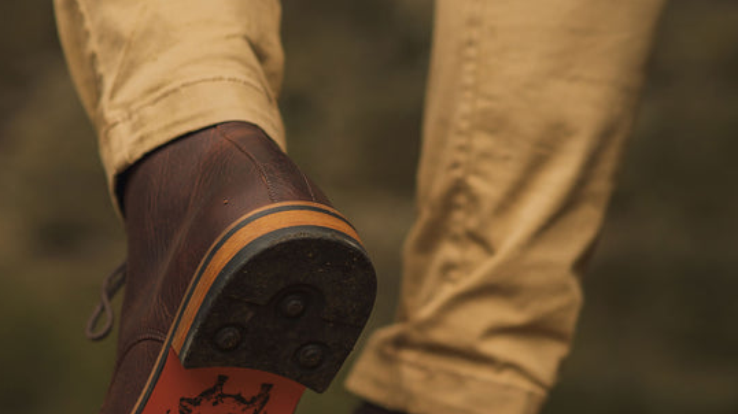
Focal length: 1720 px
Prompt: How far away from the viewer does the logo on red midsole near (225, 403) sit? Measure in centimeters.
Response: The depth is 80.6 centimeters.

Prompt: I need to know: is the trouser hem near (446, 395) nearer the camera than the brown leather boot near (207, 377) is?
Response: No.

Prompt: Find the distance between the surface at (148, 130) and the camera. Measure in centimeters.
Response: 83.6 centimeters.

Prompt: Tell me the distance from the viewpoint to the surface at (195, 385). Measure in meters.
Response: It's about 0.799 meters away.

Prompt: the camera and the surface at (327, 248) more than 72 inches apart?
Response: No.

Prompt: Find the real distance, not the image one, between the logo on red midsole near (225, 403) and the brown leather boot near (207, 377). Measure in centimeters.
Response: 1.7 centimeters

